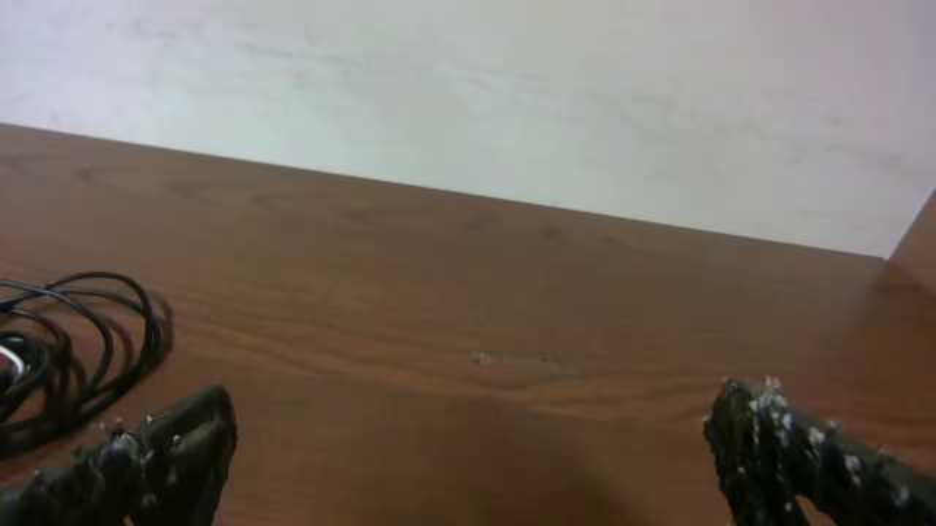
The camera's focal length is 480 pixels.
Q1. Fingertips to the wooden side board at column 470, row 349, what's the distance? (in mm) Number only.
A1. 274

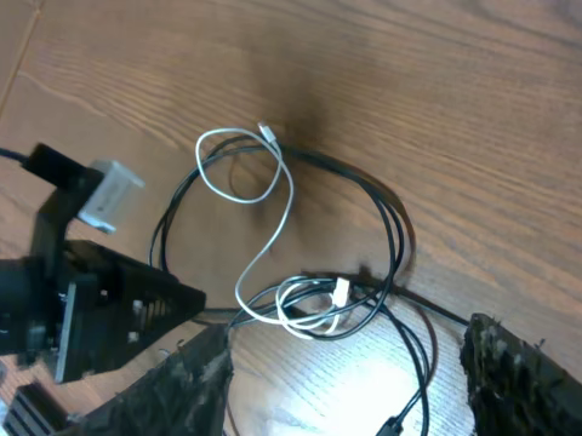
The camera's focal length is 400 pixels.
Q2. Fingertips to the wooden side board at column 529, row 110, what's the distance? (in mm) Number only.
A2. 311

